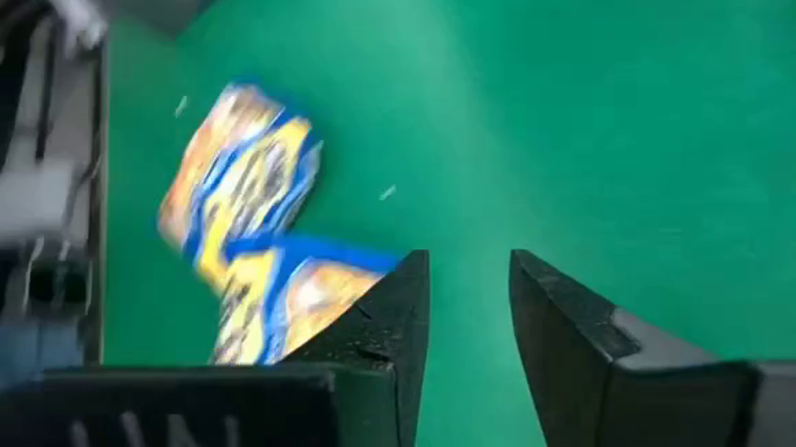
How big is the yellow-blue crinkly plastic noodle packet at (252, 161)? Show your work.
Real span ≈ 12.7 cm
Edge pixels: (188, 259), (289, 107)
Span in pixels = sqrt((289 - 188)^2 + (259 - 107)^2) = 182 px
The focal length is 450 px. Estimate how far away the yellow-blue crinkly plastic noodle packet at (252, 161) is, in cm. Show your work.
Distance from the camera = focal length * real span / span in pixels = 450 * 12.7 / 182 = 31.4 cm
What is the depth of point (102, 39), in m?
0.502
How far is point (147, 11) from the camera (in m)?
0.415
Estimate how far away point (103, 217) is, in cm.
40.2
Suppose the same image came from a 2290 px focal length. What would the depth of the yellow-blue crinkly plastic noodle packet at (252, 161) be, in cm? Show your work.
Distance from the camera = focal length * real span / span in pixels = 2290 * 12.7 / 182 = 159.8 cm
